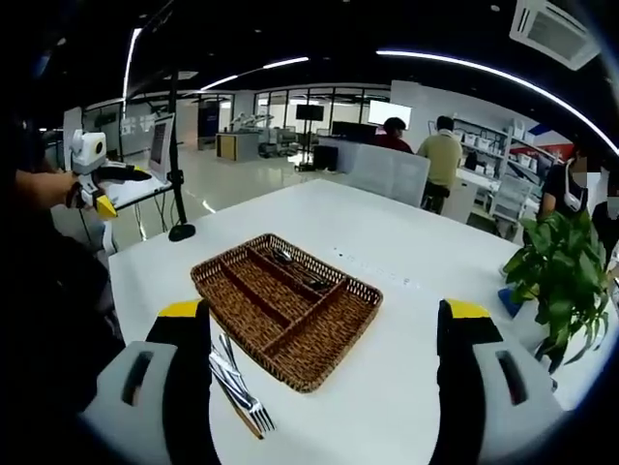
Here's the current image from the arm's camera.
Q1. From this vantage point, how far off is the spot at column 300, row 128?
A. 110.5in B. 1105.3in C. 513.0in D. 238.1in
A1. D

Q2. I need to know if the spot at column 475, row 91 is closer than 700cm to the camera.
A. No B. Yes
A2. B

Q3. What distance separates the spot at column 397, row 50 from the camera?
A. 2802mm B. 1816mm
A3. A

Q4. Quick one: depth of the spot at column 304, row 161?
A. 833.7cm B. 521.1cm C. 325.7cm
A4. B

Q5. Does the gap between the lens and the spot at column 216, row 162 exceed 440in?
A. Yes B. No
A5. B

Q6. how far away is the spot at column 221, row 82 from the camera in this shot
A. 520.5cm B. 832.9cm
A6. A

